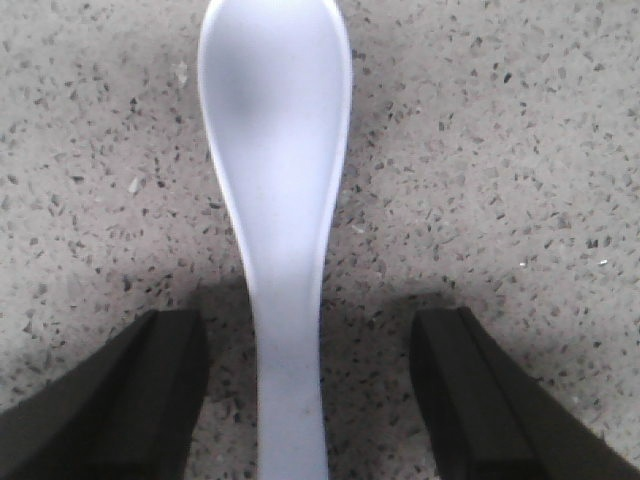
Q: Estimate depth: the spoon near (x=277, y=149). Tell me briefly.
A: In this image, the depth of the spoon near (x=277, y=149) is roughly 12.3 cm.
Q: Quick one: depth of the spot at pixel (x=213, y=316)? Tell me briefly.
A: From where the picture was taken, the spot at pixel (x=213, y=316) is about 13.3 cm away.
Q: The spot at pixel (x=124, y=335) is it farther from camera than the spot at pixel (x=488, y=65)?
A: No.
Q: does the camera sit more than 30 cm from the spot at pixel (x=529, y=176)
A: No.
Q: Need depth of the spot at pixel (x=380, y=152) from the camera. Tell me briefly.
A: The spot at pixel (x=380, y=152) has a depth from the camera of 13.8 cm.
